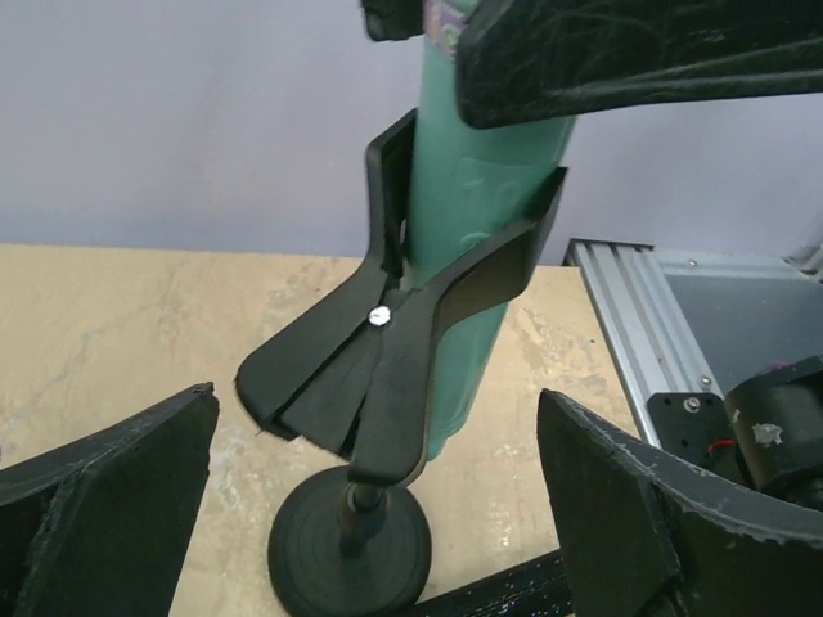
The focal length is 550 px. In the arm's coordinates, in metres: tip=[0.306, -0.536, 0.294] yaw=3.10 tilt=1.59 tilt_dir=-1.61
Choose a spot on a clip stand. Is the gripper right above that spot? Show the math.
Clip stand: at (336, 379)
Going straight down, the gripper lands at: (377, 403)
Gap right in the picture ~ -0.009 m
Gap up in the picture ~ -0.016 m (measured parallel to the ground, though from here the point appears above the landing spot)
Picture right, in the arm's axes = (cos(yaw), sin(yaw)) = (cos(3.10), sin(3.10)) = (-0.999, 0.042)
Picture up, in the arm's axes = (-sin(yaw), cos(yaw)) = (-0.042, -0.999)
Move = gap right * picture right + gap up * picture up = -0.009 * (-0.999, 0.042) + (-0.016) * (-0.042, -0.999) = (0.010, 0.016) m
Goal = tip + move = (0.306, -0.536) + (0.010, 0.016) = (0.316, -0.520) m
Distance to move = sqrt(0.010**2 + 0.016**2) = 0.019 m
Lined up (within 0.02 m)? 0.019 < 0.02, so yes
